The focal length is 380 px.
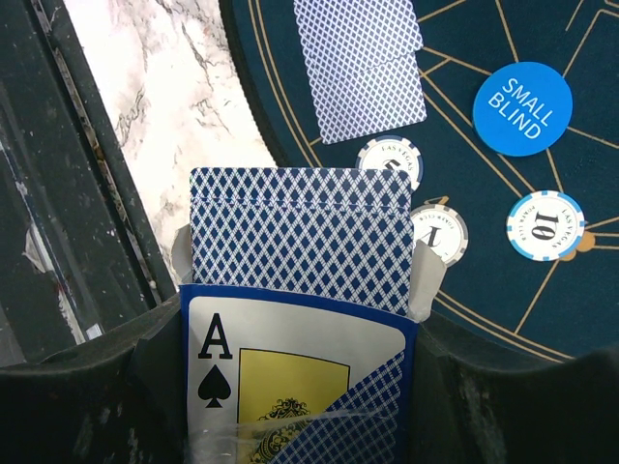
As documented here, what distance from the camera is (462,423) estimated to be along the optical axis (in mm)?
64

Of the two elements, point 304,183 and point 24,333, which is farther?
point 24,333

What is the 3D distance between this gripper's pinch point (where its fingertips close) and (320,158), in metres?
0.11

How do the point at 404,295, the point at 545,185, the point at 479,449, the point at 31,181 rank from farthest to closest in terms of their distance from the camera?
the point at 31,181 > the point at 545,185 > the point at 404,295 > the point at 479,449

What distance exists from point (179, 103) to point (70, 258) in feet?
0.48

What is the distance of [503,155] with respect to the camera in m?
0.21

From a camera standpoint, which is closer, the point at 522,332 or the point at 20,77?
the point at 522,332

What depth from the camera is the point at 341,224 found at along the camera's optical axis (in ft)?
0.32

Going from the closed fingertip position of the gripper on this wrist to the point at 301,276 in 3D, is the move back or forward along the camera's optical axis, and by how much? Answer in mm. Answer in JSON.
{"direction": "back", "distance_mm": 49}

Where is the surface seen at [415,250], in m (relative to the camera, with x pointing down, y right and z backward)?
(0.004, 0.026, -0.097)

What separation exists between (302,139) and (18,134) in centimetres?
22.0

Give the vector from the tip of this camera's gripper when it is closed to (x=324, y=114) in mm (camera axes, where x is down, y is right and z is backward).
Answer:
(-93, 13, -81)

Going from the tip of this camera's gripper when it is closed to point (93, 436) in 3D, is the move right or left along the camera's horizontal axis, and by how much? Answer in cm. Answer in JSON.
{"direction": "left", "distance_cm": 3.2}

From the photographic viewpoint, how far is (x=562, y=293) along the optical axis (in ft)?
0.71

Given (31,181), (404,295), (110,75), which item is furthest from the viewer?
(31,181)

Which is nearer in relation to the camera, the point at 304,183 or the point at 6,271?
the point at 304,183

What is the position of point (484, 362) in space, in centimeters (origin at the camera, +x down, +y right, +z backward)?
(2.2, 3.0, -6.5)

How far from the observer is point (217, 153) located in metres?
0.25

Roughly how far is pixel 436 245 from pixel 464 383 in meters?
0.17

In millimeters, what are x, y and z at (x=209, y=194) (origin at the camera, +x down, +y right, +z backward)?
(-11, -29, -106)

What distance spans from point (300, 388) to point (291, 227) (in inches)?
1.72

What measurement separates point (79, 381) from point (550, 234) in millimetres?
232

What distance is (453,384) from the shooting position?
0.07 metres

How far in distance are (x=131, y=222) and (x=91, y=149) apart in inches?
2.42

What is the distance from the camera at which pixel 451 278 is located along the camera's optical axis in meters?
0.23

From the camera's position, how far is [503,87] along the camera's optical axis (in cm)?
20.8

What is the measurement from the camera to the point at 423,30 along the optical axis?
0.703 ft
